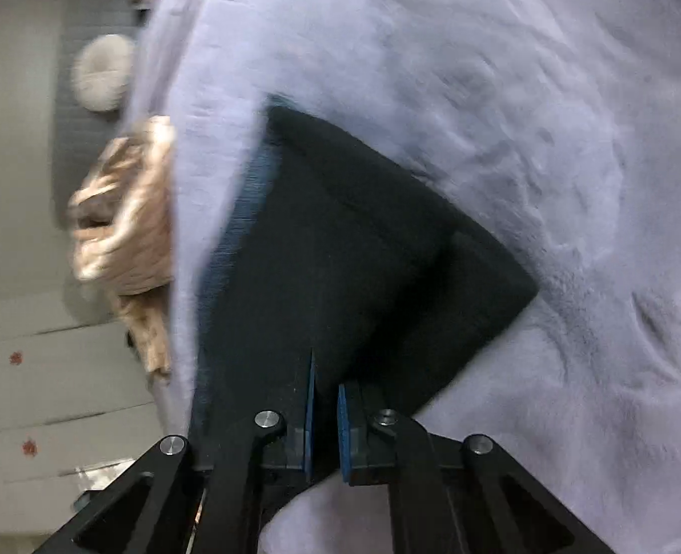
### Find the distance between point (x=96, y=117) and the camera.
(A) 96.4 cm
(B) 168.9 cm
(A) 96.4 cm

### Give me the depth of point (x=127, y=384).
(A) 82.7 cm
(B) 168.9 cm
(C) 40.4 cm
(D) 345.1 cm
(B) 168.9 cm

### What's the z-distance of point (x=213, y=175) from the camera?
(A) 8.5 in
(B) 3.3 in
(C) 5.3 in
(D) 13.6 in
(A) 8.5 in

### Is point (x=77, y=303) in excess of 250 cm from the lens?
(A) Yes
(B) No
(B) No

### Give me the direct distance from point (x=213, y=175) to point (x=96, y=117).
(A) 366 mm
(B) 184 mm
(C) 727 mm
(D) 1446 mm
(D) 1446 mm

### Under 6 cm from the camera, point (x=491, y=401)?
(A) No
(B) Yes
(A) No

